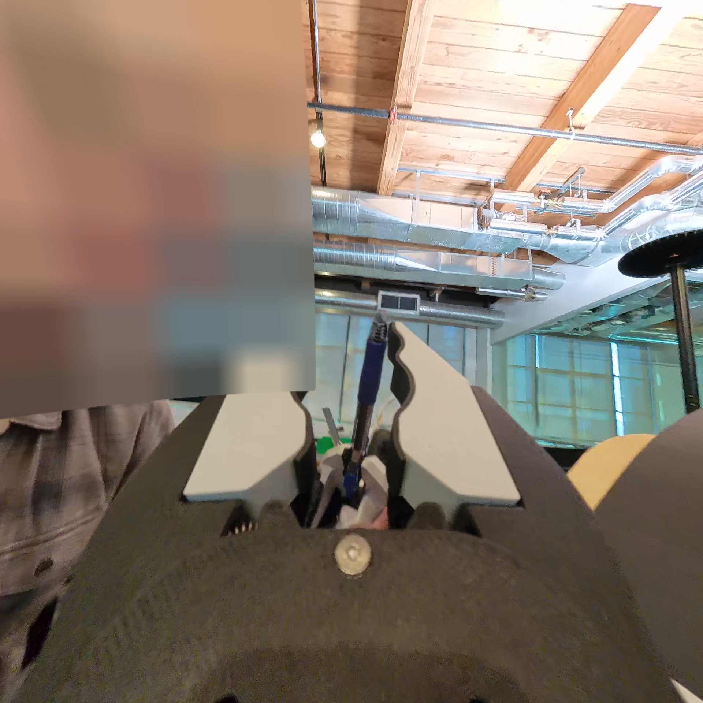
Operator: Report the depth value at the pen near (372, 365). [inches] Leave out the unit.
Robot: 6.0
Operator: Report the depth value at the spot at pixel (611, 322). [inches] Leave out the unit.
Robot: 178.4
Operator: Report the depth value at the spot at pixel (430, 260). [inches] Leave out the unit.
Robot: 140.6
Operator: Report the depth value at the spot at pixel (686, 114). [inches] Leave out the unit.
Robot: 87.9
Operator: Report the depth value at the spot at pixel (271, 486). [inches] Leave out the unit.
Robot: 2.6
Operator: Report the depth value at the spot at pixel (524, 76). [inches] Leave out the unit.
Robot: 82.3
